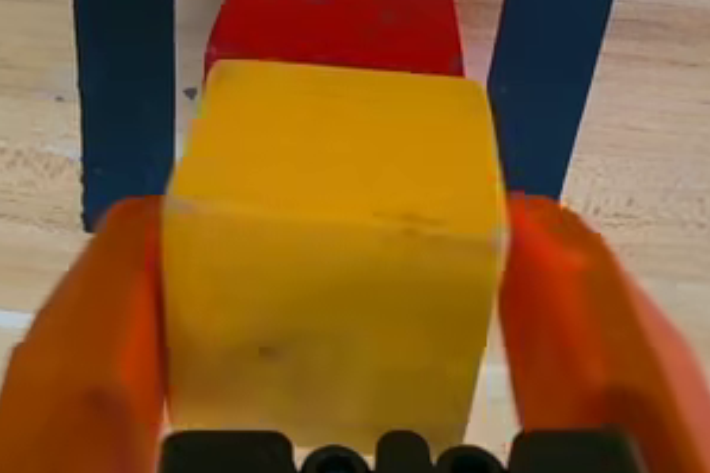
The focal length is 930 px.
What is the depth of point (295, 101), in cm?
12.5
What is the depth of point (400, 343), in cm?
11.4
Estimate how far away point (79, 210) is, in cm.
20.8
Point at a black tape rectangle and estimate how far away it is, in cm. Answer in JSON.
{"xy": [117, 15], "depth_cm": 18.2}
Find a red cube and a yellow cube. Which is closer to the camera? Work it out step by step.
Red cube: pixel (333, 20), depth: about 15.3 cm
Yellow cube: pixel (333, 255), depth: about 10.8 cm
Comparison: 10.8 < 15.3
Answer: yellow cube
